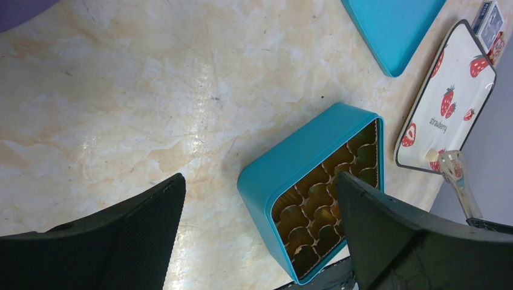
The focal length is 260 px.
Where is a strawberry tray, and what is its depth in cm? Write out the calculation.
Location: (460, 80)
Edges: (418, 169), (478, 42)
Apparent span = sqrt((478 - 418)^2 + (169 - 42)^2) = 140 px
Real span ≈ 27.2 cm
Distance = focal length * real span / apparent span = 260 * 27.2 / 140 = 50.5 cm
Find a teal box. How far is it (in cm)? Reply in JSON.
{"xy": [271, 176], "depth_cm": 26.4}
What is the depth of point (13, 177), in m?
0.176
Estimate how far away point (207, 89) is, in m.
0.233
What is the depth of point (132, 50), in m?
0.189
